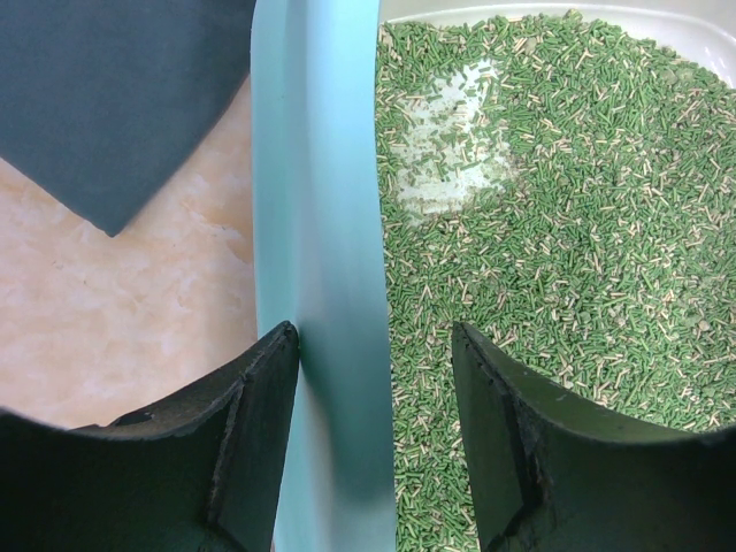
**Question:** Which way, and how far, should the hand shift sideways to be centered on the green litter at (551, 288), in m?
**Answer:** right 0.100 meters

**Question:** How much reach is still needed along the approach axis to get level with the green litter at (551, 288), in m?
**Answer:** roughly 0.080 meters

